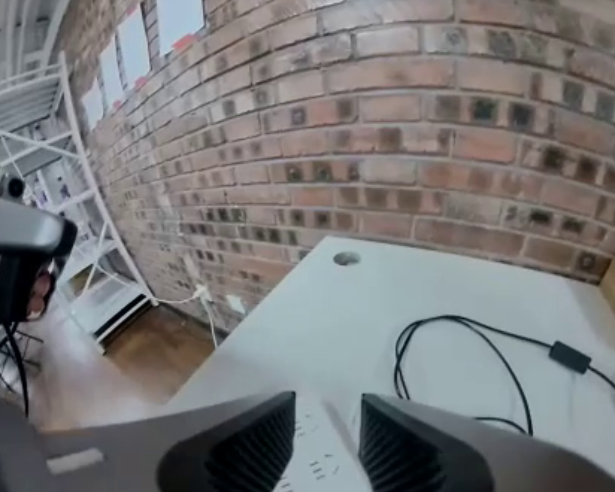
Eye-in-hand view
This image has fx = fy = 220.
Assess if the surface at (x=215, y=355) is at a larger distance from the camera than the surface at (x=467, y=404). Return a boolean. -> true
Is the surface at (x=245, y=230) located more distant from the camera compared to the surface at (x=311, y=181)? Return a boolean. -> true
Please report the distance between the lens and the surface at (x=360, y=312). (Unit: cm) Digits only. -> 33.2
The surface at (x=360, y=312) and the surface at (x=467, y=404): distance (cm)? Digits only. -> 19.7
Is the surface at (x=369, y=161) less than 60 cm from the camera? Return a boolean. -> true
